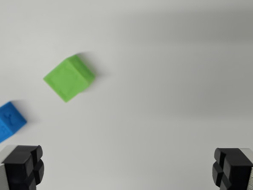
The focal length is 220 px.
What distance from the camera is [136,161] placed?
17.89 inches

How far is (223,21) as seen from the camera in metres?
0.368

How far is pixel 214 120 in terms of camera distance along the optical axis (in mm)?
420

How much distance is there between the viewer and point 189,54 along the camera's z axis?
1.266ft

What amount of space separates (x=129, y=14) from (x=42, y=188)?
41.0 centimetres

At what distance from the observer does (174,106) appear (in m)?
0.416

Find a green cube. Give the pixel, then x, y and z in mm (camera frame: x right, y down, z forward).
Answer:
[68, 78], at (-95, -28, 358)

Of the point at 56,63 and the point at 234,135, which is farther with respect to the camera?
the point at 234,135

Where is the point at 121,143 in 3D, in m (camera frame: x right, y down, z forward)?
(-0.011, 0.100, 0.444)

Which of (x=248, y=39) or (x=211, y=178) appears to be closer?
(x=248, y=39)

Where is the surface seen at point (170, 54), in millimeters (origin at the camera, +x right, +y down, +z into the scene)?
(80, -73, 387)

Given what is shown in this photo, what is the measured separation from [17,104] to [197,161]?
381 mm

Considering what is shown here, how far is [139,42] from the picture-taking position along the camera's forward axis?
38.4 cm

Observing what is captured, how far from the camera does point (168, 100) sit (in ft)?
1.354

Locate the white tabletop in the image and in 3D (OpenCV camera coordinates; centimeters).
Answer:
(172, 78), at (8.5, -3.1, 40.0)

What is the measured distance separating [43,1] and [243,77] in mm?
378

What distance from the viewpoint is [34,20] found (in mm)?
381

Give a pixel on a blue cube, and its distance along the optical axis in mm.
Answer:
(7, 121), 393 mm

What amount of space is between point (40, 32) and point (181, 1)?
0.814ft

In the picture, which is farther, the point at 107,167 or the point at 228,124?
the point at 107,167
